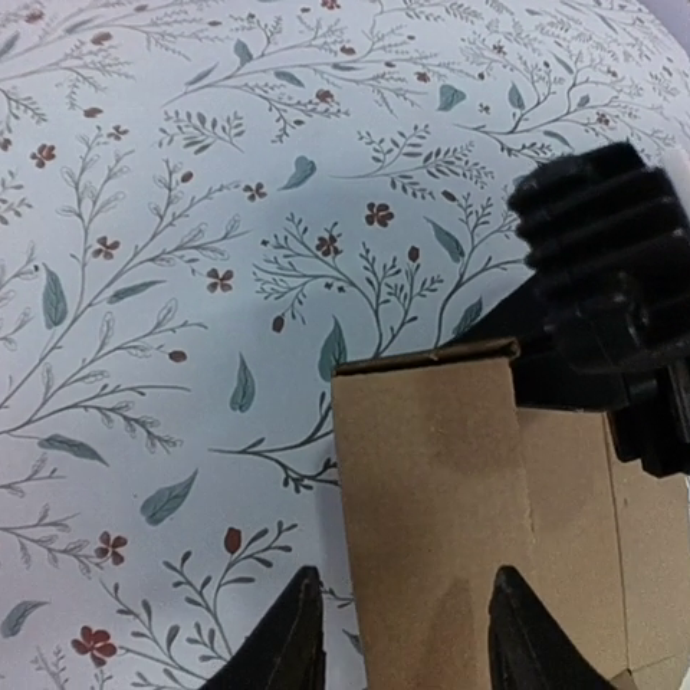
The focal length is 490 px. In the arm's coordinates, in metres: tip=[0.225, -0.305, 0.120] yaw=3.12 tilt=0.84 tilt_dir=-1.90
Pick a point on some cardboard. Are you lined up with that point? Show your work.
Cardboard: at (463, 485)
Spot straight below the gripper: (375, 576)
Offset right in the picture ≈ 0.021 m
Offset up in the picture ≈ 0.024 m
Picture right, in the arm's axes = (cos(yaw), sin(yaw)) = (cos(3.12), sin(3.12)) = (-1.000, 0.022)
Picture up, in the arm's axes = (-sin(yaw), cos(yaw)) = (-0.022, -1.000)
Move = offset right × picture right + offset up × picture up = 0.021 × (-1.000, 0.022) + 0.024 × (-0.022, -1.000) = (-0.022, -0.024) m
New position = tip + move = (0.225, -0.305) + (-0.022, -0.024) = (0.203, -0.329) m
Length of the move = √((-0.022)² + (-0.024)²) = 0.033 m
Lined up (within 0.02 m)? 0.033 ≥ 0.02, so no
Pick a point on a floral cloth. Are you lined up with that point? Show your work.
Floral cloth: at (217, 201)
Spot straight below the gripper: (375, 576)
Offset right in the picture ≈ -0.066 m
Offset up in the picture ≈ 0.165 m
Picture right, in the arm's axes = (cos(yaw), sin(yaw)) = (cos(3.12), sin(3.12)) = (-1.000, 0.022)
Picture up, in the arm's axes = (-sin(yaw), cos(yaw)) = (-0.022, -1.000)
Move = offset right × picture right + offset up × picture up = -0.066 × (-1.000, 0.022) + 0.165 × (-0.022, -1.000) = (0.062, -0.166) m
New position = tip + move = (0.225, -0.305) + (0.062, -0.166) = (0.287, -0.471) m
Length of the move = √(0.062² + (-0.166)²) = 0.177 m
Lined up (within 0.02 m)? 0.177 ≥ 0.02, so no
